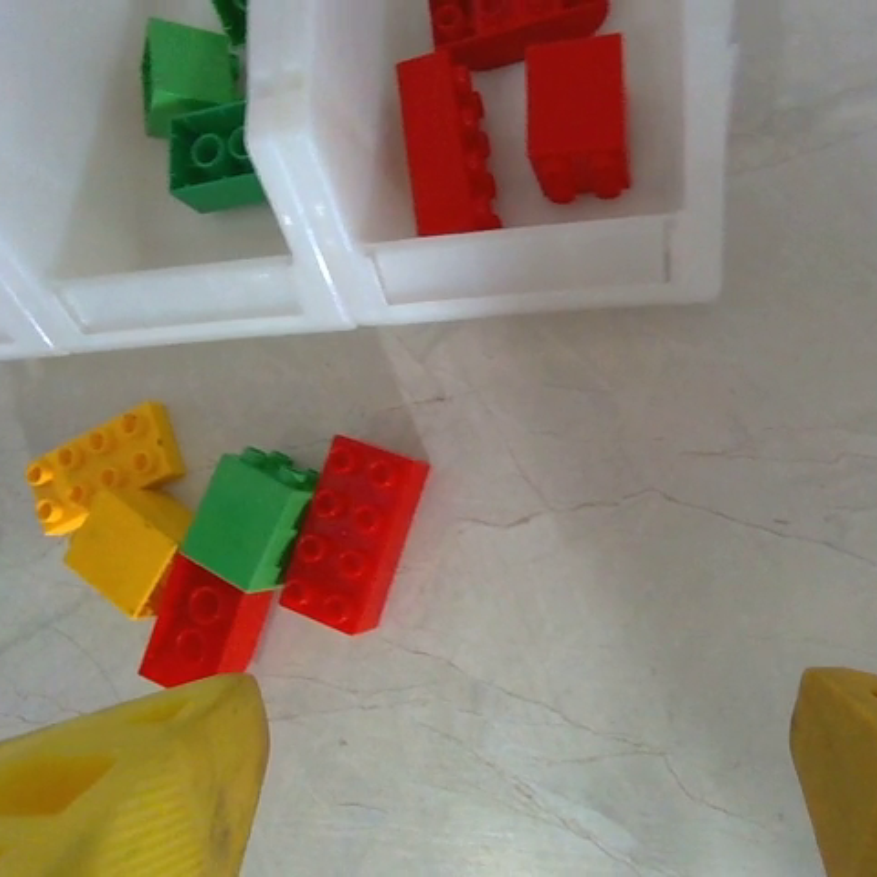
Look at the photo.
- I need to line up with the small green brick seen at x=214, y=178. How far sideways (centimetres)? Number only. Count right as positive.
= -11.8
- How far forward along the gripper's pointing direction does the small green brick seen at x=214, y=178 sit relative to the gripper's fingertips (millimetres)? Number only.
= 221
